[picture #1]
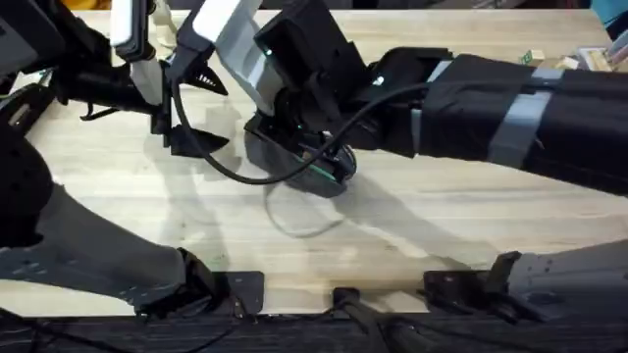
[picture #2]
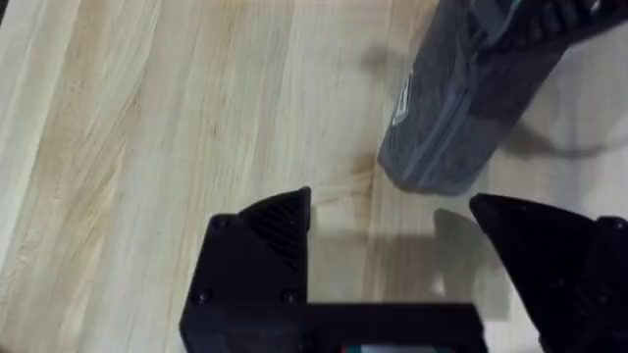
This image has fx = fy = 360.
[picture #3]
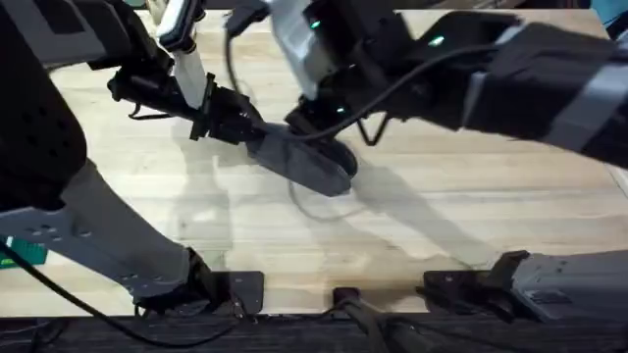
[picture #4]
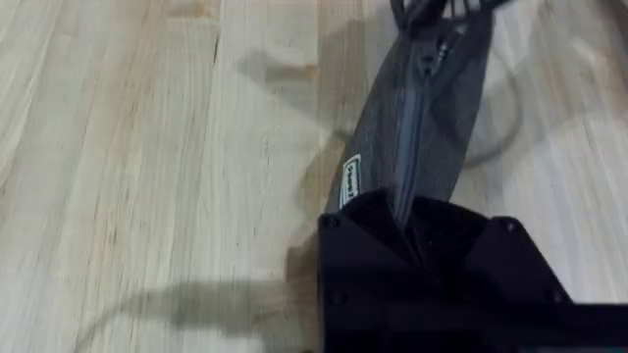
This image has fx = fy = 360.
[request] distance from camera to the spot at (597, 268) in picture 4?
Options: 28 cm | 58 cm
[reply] 28 cm
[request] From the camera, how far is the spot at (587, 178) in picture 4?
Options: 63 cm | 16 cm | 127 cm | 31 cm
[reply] 31 cm
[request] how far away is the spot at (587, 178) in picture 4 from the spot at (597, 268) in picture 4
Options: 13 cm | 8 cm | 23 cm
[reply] 8 cm
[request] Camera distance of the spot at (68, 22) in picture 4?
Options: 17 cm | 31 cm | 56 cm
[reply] 31 cm
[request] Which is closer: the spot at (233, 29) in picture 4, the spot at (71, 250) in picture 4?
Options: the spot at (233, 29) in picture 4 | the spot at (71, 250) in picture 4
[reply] the spot at (71, 250) in picture 4
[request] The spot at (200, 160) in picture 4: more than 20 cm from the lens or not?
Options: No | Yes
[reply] Yes
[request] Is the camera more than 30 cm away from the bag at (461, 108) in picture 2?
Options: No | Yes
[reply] No
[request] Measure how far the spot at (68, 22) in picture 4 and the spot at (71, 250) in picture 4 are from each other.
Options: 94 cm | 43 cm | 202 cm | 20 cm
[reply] 20 cm
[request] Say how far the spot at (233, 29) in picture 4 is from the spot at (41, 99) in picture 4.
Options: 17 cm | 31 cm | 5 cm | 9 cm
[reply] 17 cm
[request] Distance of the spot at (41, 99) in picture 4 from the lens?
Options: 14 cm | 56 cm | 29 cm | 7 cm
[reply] 29 cm
